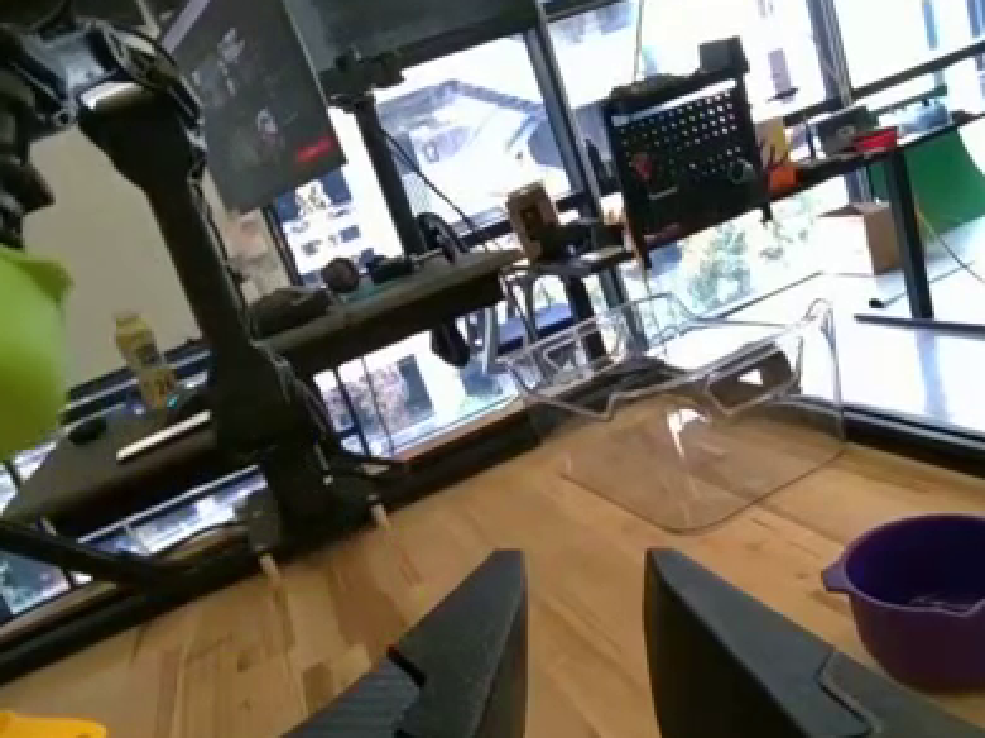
How big is the gap between the gripper tips and the purple measuring cup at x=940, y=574 in cm?
31.5
